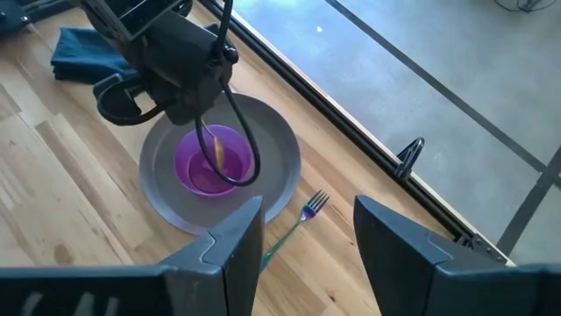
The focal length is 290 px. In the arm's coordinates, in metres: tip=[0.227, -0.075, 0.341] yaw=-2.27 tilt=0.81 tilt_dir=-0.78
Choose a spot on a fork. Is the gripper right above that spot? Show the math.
Fork: pixel (312, 207)
Spot straight below the gripper: (269, 275)
Error right in the image: about 0.070 m
Error up in the image: about 0.108 m
Image right, in the arm's axes = (cos(yaw), sin(yaw)) = (cos(-2.27), sin(-2.27)) = (-0.644, -0.765)
Image up, in the arm's axes = (-sin(yaw), cos(yaw)) = (0.765, -0.644)
Move = error right * image right + error up * image up = 0.070 * (-0.644, -0.765) + 0.108 * (0.765, -0.644) = (0.038, -0.123) m
New position = tip + move = (0.227, -0.075) + (0.038, -0.123) = (0.265, -0.198) m
Distance to move = sqrt(0.038^2 + (-0.123)^2) = 0.129 m
Lined up (within 0.02 m)? 0.129 >= 0.02, so no
